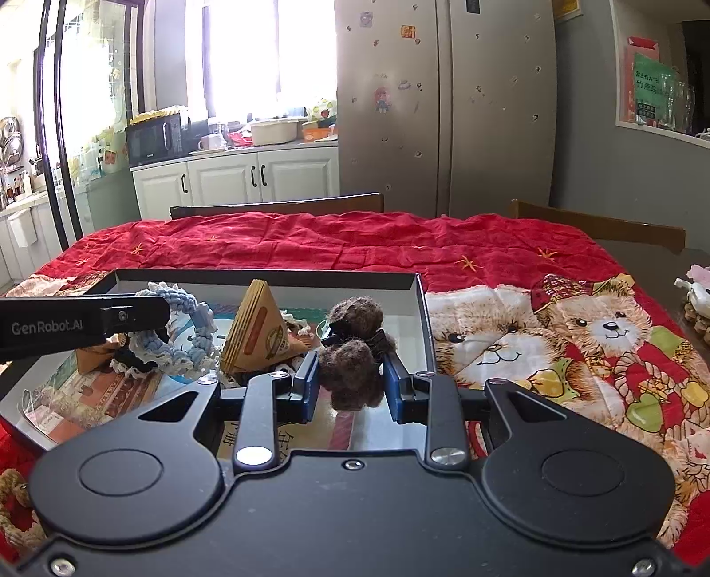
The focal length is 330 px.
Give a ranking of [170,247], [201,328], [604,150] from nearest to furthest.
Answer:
[201,328] < [170,247] < [604,150]

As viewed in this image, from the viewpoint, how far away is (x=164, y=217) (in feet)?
5.914

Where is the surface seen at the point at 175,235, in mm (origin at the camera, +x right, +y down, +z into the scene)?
(-289, -71, 480)

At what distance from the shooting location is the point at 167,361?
0.169 metres

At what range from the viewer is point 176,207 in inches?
24.80

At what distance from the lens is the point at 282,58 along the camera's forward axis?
5.690 feet

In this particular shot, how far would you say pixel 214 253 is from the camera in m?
0.402

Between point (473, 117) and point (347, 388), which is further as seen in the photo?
point (473, 117)

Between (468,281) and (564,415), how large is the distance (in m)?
0.266

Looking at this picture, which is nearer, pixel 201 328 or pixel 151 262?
pixel 201 328

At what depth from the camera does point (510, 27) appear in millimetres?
909

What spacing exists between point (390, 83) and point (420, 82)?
0.115 meters

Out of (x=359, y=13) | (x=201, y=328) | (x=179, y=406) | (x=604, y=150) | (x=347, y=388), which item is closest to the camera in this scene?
(x=179, y=406)

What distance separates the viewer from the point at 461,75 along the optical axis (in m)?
1.042

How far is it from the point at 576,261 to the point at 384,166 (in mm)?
1006

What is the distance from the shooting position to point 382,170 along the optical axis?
125.5 centimetres

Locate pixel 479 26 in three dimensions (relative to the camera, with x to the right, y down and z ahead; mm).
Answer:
(489, -977, 929)

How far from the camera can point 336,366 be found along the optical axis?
12.6cm

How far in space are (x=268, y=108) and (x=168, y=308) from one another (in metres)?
2.063

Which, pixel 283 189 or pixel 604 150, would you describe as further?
pixel 283 189

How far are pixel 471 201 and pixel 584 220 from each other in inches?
28.80

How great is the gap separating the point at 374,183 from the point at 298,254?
0.973 m

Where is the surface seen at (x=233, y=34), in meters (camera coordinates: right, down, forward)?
(-0.801, -1.641, 1.662)
